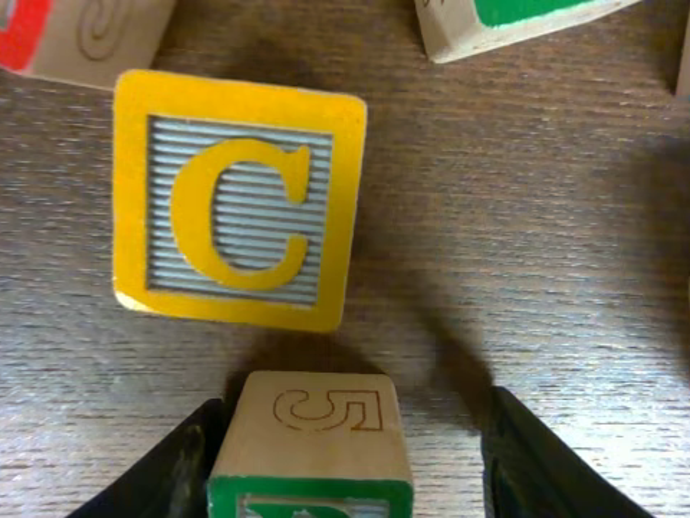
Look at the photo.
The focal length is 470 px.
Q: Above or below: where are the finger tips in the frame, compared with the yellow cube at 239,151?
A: Below.
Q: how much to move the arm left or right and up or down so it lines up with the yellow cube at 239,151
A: Left: 12 millimeters, up: 59 millimeters.
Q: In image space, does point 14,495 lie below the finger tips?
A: Yes.
